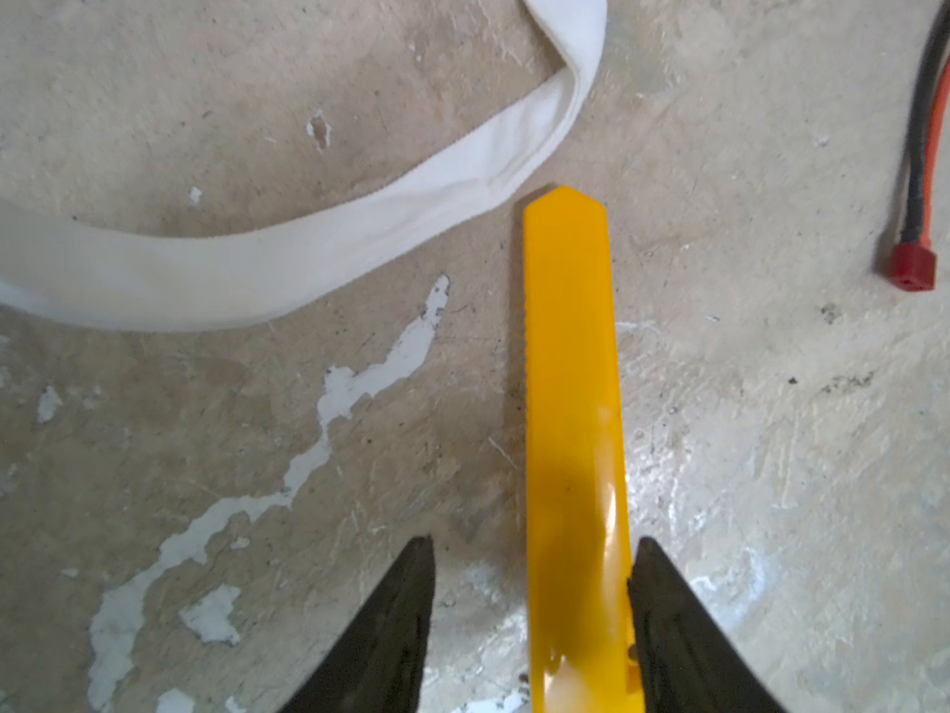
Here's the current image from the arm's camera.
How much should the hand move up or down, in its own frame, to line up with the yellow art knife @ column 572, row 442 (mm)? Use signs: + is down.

-12

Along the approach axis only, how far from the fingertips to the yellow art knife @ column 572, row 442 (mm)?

23

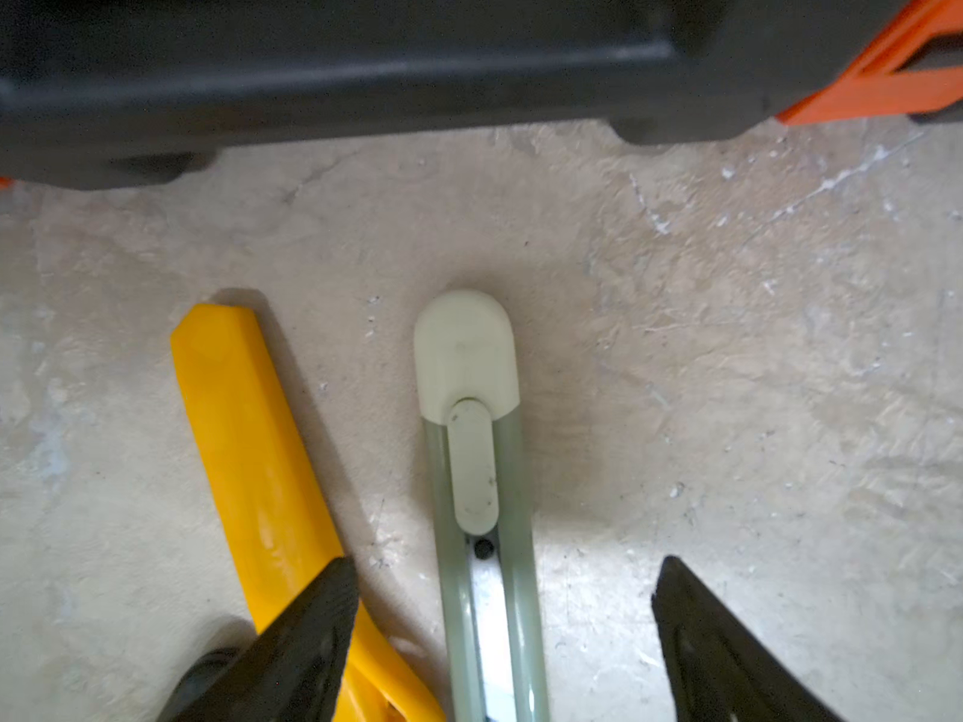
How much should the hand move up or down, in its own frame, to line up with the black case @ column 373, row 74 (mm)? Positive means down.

-97

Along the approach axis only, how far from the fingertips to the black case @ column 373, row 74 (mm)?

20

